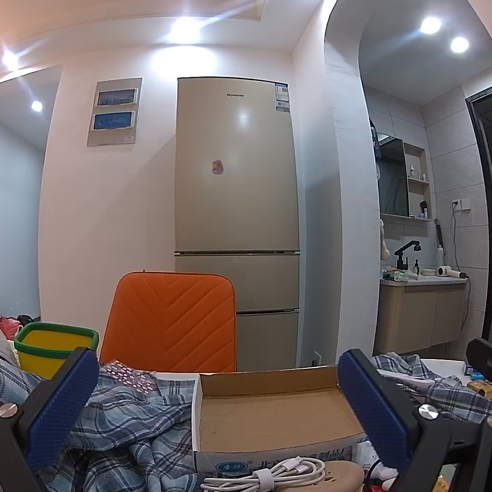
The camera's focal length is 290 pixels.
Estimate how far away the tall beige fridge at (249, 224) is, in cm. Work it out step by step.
Actual size: about 51.4 cm
Endpoints: (175, 224), (298, 224)
Apparent size = 298 - 175 = 123 px
Depth = focal length * actual size / apparent size = 290 * 51.4 / 123 = 121.2 cm
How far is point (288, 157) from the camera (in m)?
1.16
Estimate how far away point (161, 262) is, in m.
1.64
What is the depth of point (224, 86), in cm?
111.3
